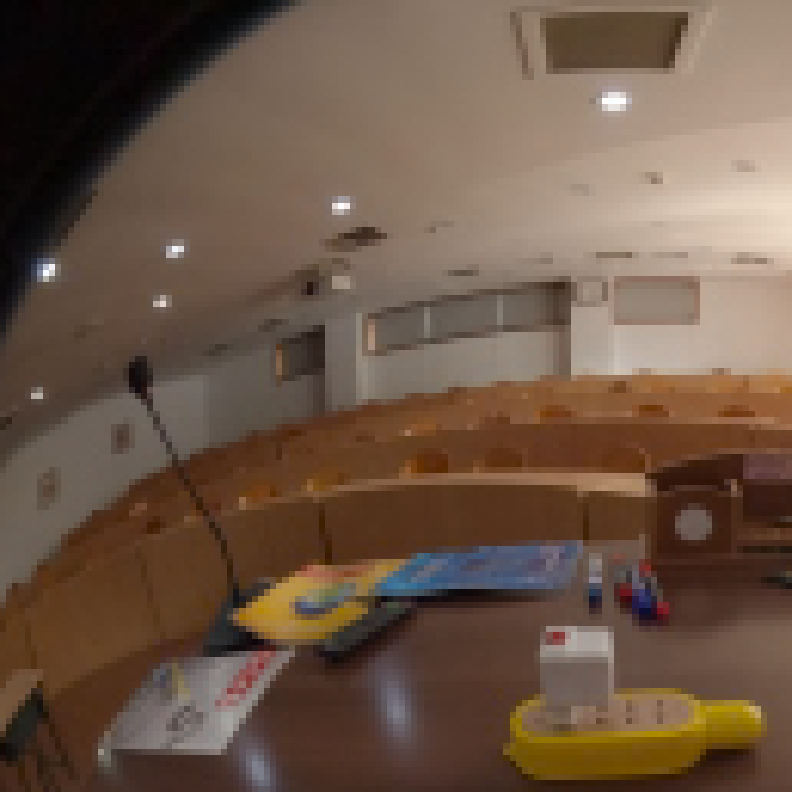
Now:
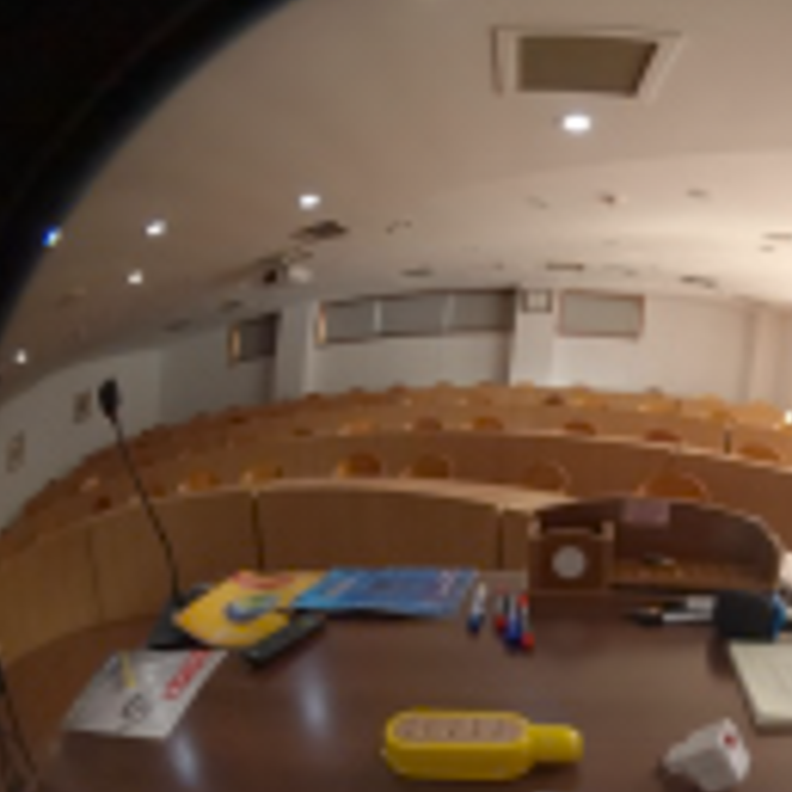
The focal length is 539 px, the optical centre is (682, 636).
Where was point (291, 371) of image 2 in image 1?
[343, 382]
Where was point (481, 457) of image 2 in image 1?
[554, 447]
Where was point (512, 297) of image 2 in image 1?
[563, 291]
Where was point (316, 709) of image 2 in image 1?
[410, 704]
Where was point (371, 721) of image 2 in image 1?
[484, 714]
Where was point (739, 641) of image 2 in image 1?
out of view
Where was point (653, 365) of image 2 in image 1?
[715, 347]
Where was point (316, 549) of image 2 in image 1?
[390, 550]
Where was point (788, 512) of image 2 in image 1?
out of view
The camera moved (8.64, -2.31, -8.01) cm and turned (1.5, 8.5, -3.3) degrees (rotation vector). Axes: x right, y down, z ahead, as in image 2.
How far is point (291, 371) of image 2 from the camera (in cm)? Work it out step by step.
Match in image 1: (343, 382)
Lens distortion: too large to triangulate
Estimated depth ≈ 517.9 cm
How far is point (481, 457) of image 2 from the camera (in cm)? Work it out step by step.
Match in image 1: (554, 447)
Lens distortion: too large to triangulate
Estimated depth ≈ 327.1 cm
